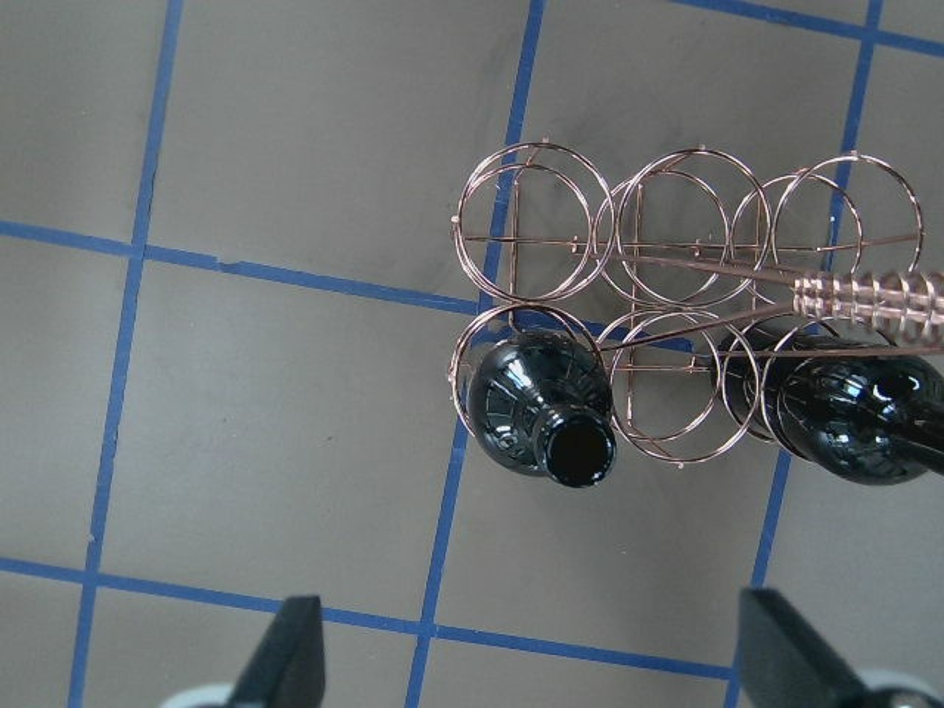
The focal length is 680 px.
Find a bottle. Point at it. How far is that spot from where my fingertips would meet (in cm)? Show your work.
Where the fingertips would meet: pixel (526, 606), depth ≈ 16.0 cm
Bottle: pixel (533, 369), depth ≈ 32.4 cm
Ahead = object depth - fingertip depth = 32.4 - 16.0 = 16.4 cm
Right of the fingertips ≈ 1.4 cm
Down from the fingertips ≈ -5.1 cm
Total distance = sqrt(ahead^2 + right^2 + down^2) = sqrt(16.4^2 + 1.4^2 + (-5.1)^2) = 17.2 cm
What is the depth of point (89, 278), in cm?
47.0
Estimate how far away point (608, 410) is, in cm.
32.4
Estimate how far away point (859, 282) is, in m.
0.174
